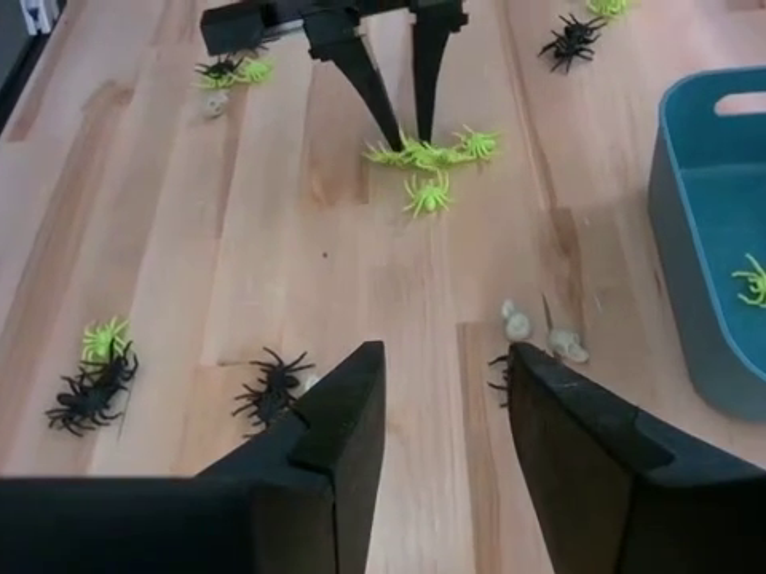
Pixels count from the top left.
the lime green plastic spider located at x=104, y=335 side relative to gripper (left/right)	left
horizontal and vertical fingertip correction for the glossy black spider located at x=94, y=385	left by 6.6in / down by 3.3in
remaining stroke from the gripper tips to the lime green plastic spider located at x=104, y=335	5.9in
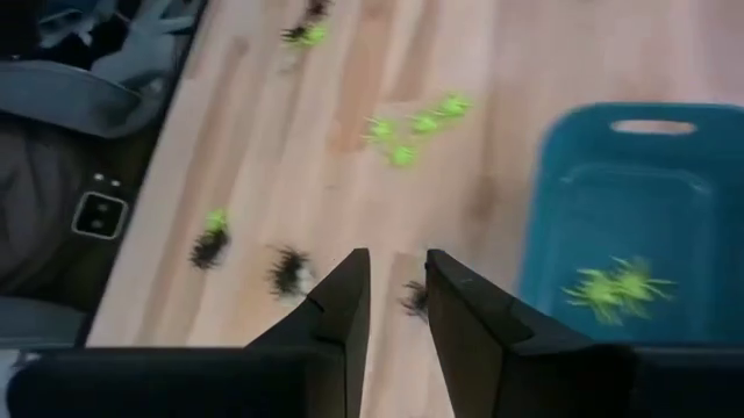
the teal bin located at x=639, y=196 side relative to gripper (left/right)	right
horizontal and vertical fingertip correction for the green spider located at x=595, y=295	right by 4.8in / down by 2.8in
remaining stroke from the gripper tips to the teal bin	4.7in
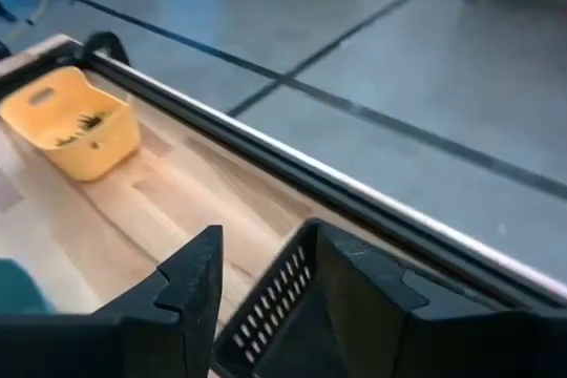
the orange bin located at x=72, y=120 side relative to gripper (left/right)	left
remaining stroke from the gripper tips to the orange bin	13.4in
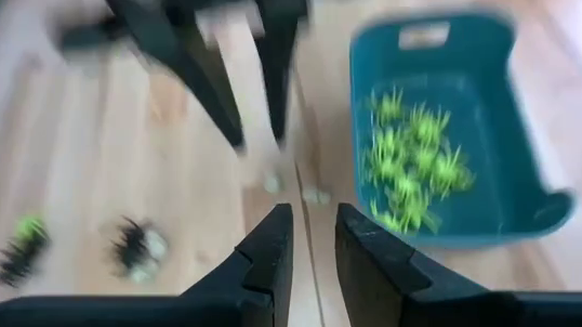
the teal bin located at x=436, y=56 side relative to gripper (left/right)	right
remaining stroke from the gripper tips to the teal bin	7.1in
